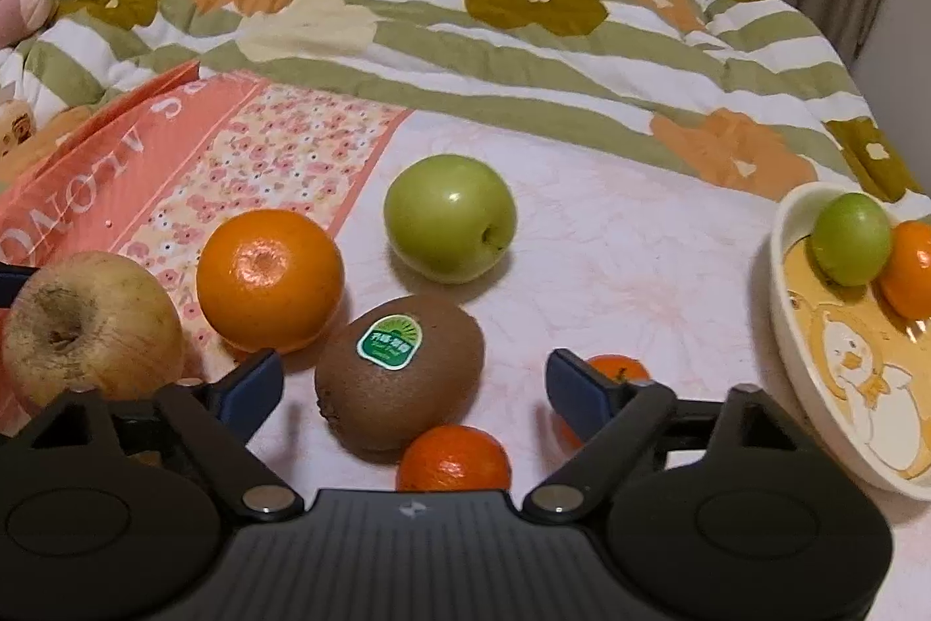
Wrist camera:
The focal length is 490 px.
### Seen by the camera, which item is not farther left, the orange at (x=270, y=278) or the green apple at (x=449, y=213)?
the green apple

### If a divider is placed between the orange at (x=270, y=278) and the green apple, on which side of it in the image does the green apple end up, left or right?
right

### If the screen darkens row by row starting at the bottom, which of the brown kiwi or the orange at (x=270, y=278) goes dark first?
the brown kiwi

